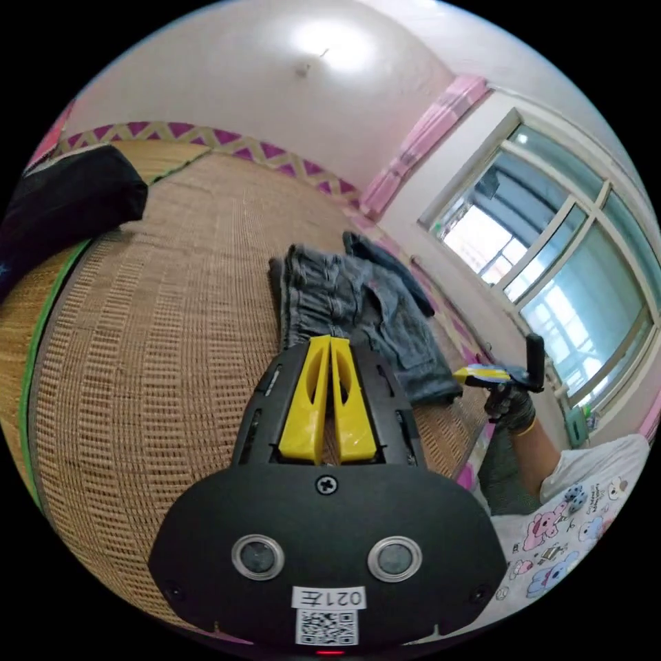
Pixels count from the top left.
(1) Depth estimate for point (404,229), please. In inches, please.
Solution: That's 61 inches.
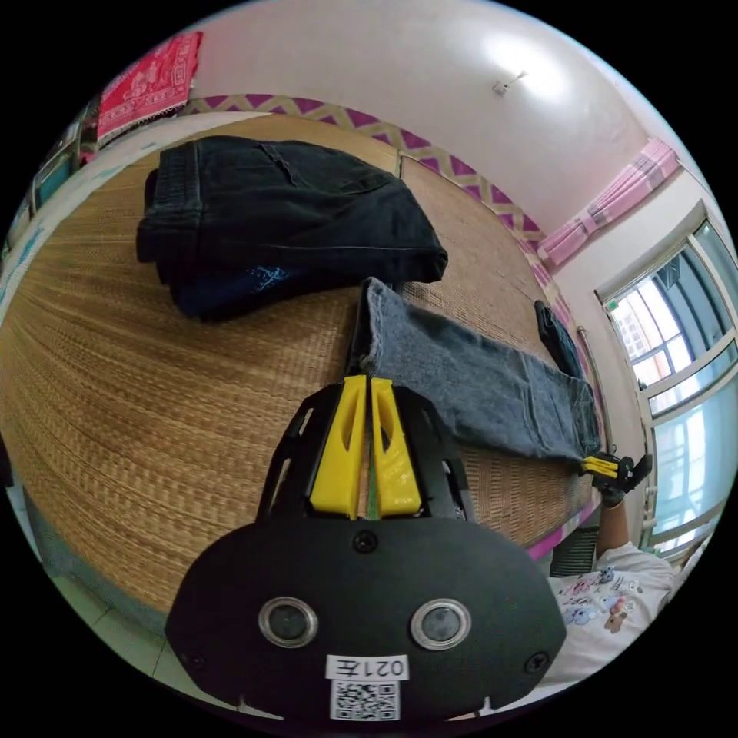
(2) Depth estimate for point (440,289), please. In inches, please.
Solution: That's 17 inches.
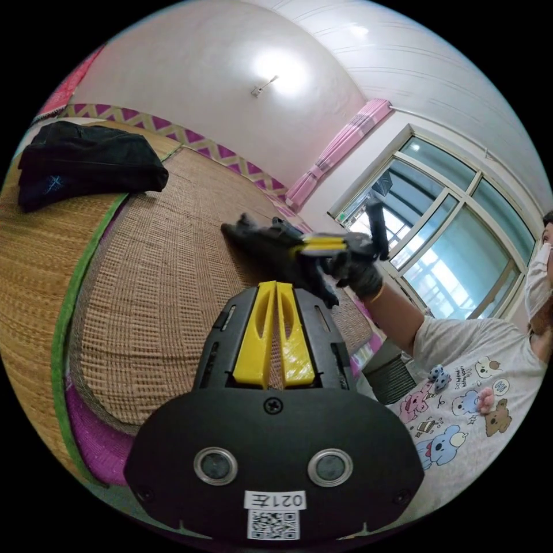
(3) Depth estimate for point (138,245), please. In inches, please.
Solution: That's 10 inches.
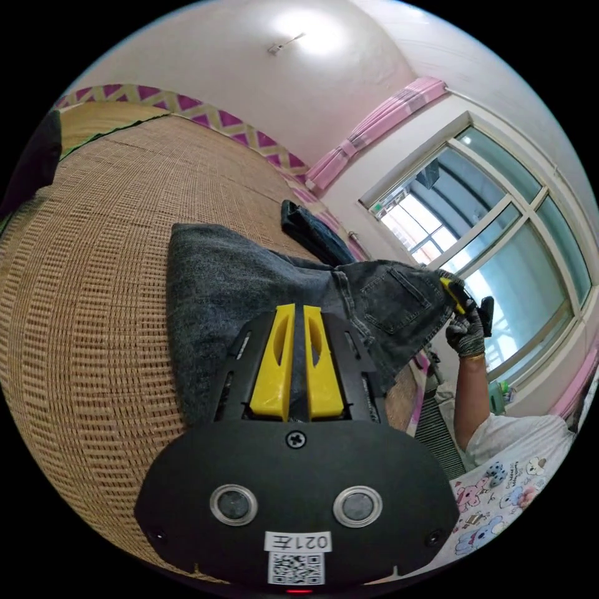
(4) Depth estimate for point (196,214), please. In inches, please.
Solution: That's 10 inches.
